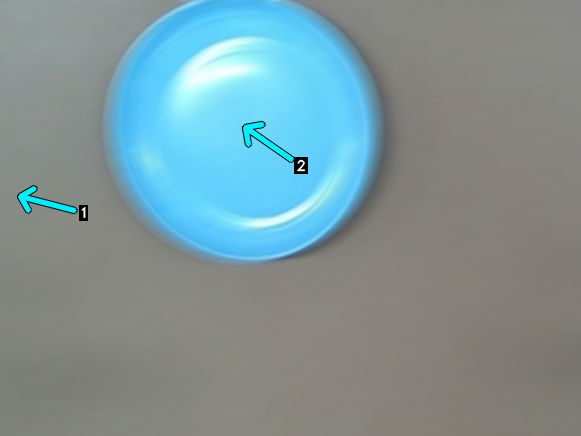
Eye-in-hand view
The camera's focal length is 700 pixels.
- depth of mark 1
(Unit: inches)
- Seen from the camera, mark 1 lies at a depth of 23.6in.
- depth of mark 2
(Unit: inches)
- Mark 2 lies at roughly 21.8in from the camera.
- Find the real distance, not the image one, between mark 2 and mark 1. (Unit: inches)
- The direct distance between mark 2 and mark 1 works out to 7.7in.
